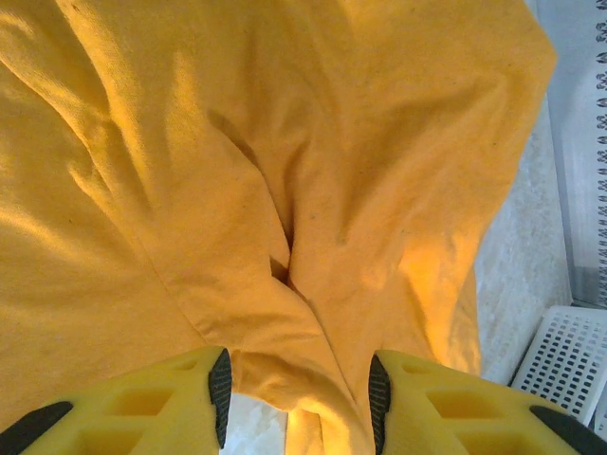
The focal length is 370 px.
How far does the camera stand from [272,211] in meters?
0.193

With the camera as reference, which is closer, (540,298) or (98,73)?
(98,73)

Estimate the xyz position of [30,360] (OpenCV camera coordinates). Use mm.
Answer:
(-106, 52, 147)

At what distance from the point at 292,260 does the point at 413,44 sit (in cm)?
13.4

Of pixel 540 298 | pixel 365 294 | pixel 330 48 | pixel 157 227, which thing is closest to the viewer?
pixel 157 227

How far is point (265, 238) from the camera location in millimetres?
192

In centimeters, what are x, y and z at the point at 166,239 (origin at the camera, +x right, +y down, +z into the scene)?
(-5.5, 0.4, 15.8)

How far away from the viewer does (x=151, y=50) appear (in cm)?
13.5

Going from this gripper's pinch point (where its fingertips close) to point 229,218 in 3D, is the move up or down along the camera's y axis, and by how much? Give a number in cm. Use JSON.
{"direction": "up", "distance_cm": 4.0}

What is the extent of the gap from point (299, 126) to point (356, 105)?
41 millimetres

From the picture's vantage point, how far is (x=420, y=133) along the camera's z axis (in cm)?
21.7

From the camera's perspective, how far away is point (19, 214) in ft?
0.437

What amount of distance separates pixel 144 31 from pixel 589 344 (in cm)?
68.1

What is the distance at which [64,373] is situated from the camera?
15.5 cm

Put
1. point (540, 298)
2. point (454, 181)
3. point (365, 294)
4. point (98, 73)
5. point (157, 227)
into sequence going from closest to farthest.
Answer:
point (98, 73) < point (157, 227) < point (454, 181) < point (365, 294) < point (540, 298)

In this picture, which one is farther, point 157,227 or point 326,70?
point 326,70

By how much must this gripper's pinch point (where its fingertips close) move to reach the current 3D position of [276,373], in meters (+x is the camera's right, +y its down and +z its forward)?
(-0.013, 0.049, 0.125)

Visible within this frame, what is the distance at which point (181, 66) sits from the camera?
144 millimetres

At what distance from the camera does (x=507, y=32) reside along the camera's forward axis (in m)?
0.197

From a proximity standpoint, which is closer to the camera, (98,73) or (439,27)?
(98,73)

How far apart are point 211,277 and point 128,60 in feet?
0.318

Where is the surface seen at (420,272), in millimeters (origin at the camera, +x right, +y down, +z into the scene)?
(94, 32, 284)

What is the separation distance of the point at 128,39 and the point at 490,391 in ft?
0.488

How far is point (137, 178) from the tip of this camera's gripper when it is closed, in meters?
0.099

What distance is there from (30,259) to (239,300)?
0.092 meters

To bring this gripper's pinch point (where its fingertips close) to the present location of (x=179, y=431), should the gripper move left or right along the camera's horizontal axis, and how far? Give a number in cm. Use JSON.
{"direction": "left", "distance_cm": 1.9}

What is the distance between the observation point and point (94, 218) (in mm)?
146
